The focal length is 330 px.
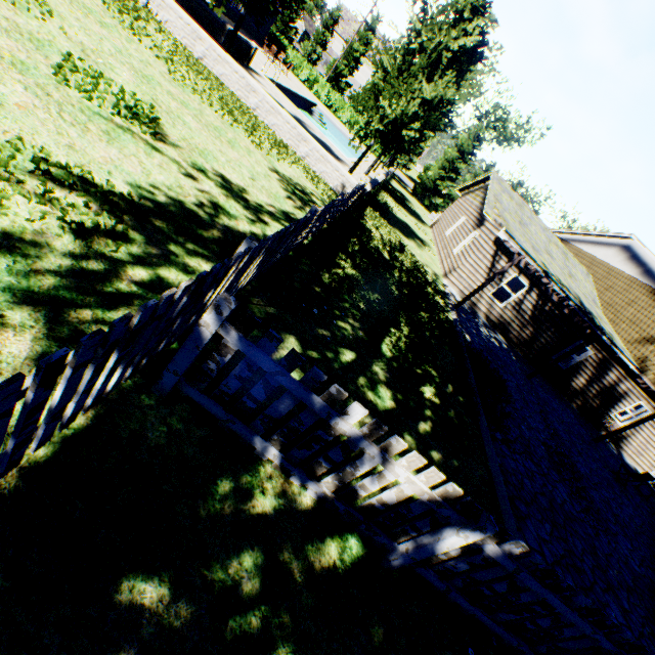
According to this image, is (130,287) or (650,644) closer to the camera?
(130,287)

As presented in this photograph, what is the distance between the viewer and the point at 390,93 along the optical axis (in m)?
11.4

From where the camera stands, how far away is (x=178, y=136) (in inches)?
269

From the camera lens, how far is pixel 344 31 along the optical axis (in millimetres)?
64000

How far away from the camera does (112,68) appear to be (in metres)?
6.83

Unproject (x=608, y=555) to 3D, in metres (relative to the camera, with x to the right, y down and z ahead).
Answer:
(6.59, 5.35, 7.69)

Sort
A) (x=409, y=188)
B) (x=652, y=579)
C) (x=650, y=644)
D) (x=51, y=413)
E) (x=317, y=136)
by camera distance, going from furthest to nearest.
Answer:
1. (x=409, y=188)
2. (x=317, y=136)
3. (x=652, y=579)
4. (x=650, y=644)
5. (x=51, y=413)

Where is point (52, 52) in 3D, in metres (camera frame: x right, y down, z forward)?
(-4.74, -4.74, 5.65)

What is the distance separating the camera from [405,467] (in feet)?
9.30

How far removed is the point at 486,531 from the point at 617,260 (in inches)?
1107

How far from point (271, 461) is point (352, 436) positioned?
3.53 feet

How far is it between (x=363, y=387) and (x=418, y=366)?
2.29 meters

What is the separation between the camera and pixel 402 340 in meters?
7.80

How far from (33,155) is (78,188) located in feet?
1.86

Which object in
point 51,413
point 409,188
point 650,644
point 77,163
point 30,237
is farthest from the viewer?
point 409,188

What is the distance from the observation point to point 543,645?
3570 millimetres

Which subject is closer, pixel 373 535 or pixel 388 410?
pixel 373 535

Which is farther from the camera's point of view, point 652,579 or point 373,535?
point 652,579

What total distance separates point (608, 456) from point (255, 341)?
62.5ft

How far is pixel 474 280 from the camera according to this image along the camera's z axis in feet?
54.0

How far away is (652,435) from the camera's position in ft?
59.2

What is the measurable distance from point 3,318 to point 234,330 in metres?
1.83

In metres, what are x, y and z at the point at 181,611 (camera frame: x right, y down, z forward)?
(-0.97, 1.88, 2.17)
